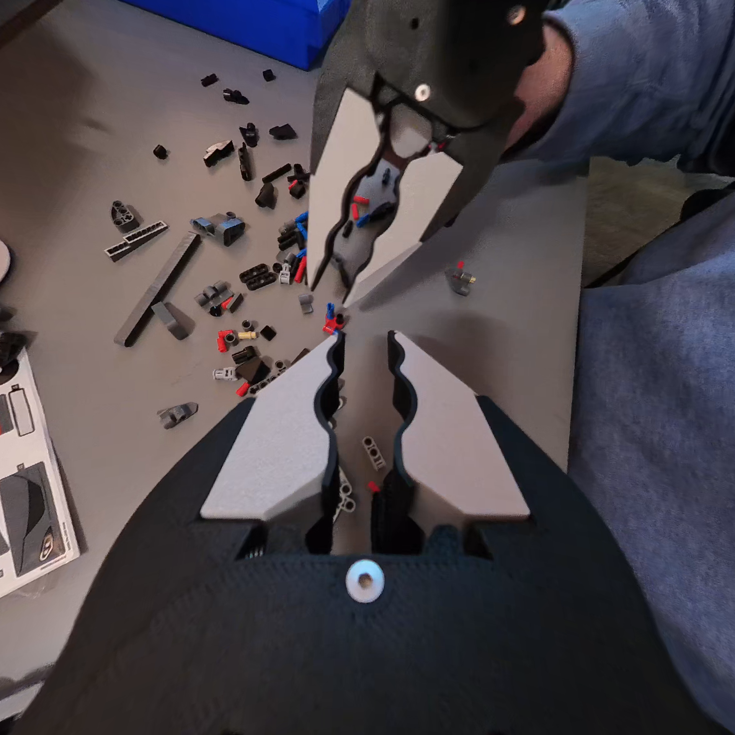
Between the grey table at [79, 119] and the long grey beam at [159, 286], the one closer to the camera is the long grey beam.
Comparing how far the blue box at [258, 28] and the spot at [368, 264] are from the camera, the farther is the blue box at [258, 28].
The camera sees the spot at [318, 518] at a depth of 0.07 metres.
